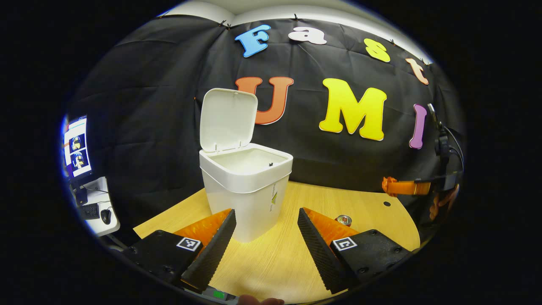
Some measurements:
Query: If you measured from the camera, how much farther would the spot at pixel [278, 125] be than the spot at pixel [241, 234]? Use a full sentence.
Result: Along the optical axis, the spot at pixel [278, 125] is offset behind the spot at pixel [241, 234] by 33.4 centimeters.
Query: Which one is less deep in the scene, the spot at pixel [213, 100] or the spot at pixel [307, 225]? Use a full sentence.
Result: Of the spot at pixel [213, 100] and the spot at pixel [307, 225], the camera is closer to the spot at pixel [307, 225].
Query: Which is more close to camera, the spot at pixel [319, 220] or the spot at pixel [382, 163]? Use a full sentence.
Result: Comparing how far the spot at pixel [319, 220] and the spot at pixel [382, 163] are from the camera, the nearer is the spot at pixel [319, 220].
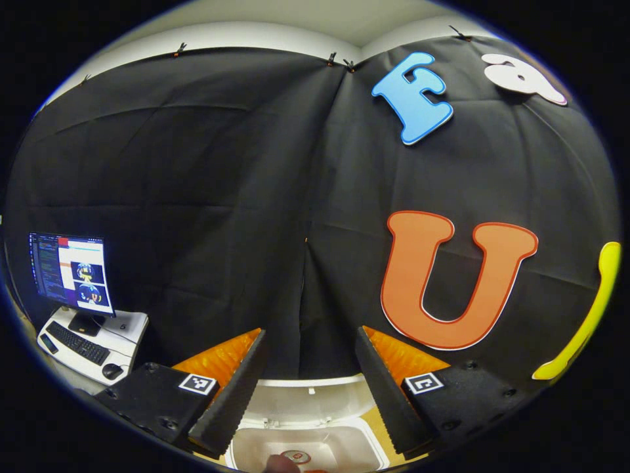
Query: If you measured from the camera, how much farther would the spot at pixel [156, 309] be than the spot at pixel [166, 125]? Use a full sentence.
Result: Along the optical axis, the spot at pixel [156, 309] is offset behind the spot at pixel [166, 125] by 13.3 centimeters.
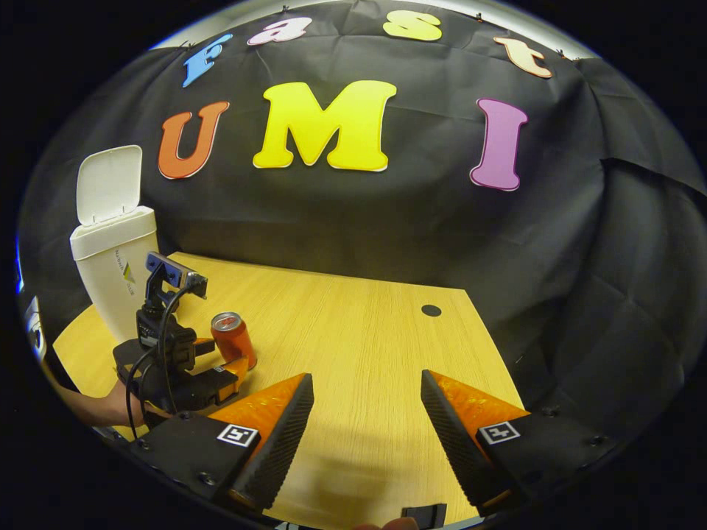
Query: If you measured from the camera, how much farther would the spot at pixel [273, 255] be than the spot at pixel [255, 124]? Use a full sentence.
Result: Along the optical axis, the spot at pixel [273, 255] is offset behind the spot at pixel [255, 124] by 20.3 centimeters.
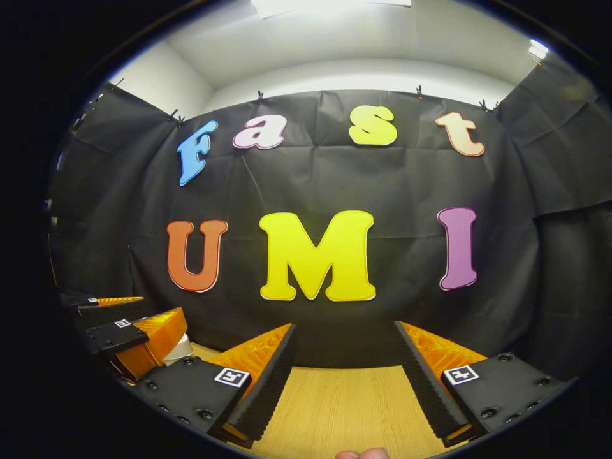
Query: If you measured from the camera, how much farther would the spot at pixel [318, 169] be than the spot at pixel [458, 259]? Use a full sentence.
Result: Along the optical axis, the spot at pixel [318, 169] is offset behind the spot at pixel [458, 259] by 17.7 centimeters.
